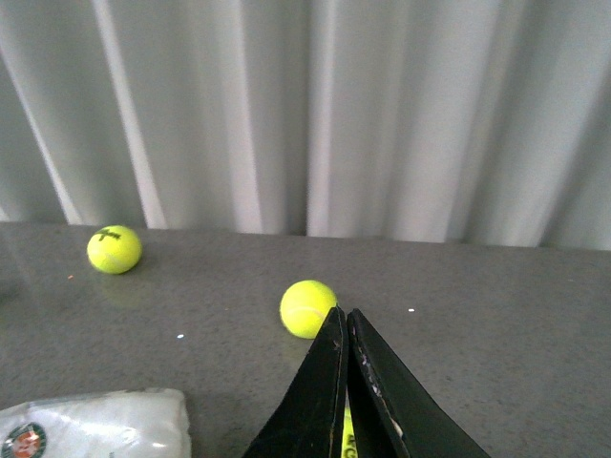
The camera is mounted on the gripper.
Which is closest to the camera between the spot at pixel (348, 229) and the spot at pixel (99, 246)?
the spot at pixel (99, 246)
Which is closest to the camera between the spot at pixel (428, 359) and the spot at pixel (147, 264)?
the spot at pixel (428, 359)
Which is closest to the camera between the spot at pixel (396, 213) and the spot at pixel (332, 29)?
the spot at pixel (332, 29)
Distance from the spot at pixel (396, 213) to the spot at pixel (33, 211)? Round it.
66 cm
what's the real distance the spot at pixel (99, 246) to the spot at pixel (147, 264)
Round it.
8 cm
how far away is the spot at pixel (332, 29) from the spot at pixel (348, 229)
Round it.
31 cm
